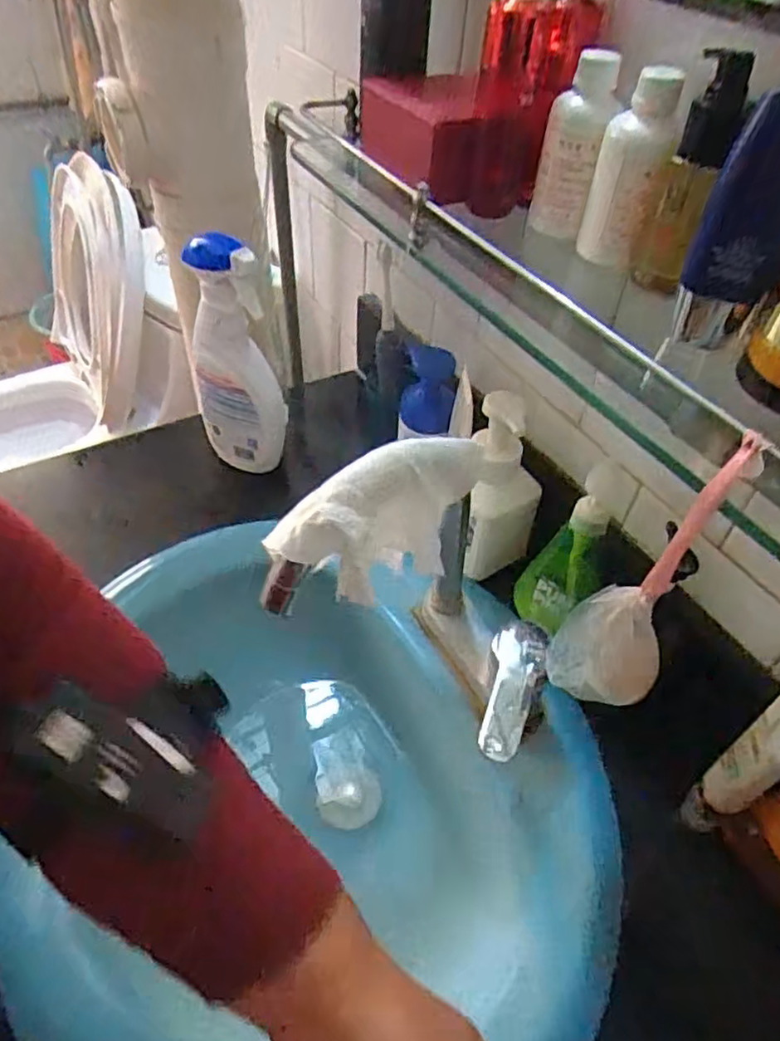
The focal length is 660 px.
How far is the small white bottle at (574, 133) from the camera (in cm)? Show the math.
Edges: (606, 49), (541, 234)
True size ≈ 12.6 cm
Size in the image = √((606 − 541)² + (234 − 49)²) = 196 px
Depth = focal length × true size ÷ size in the image = 660 × 12.6 ÷ 196 = 42.4 cm
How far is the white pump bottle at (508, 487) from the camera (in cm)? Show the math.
Edges: (497, 390), (485, 580)
True size ≈ 17.2 cm
Size in the image = √((497 − 485)² + (580 − 390)²) = 190 px
Depth = focal length × true size ÷ size in the image = 660 × 17.2 ÷ 190 = 59.7 cm
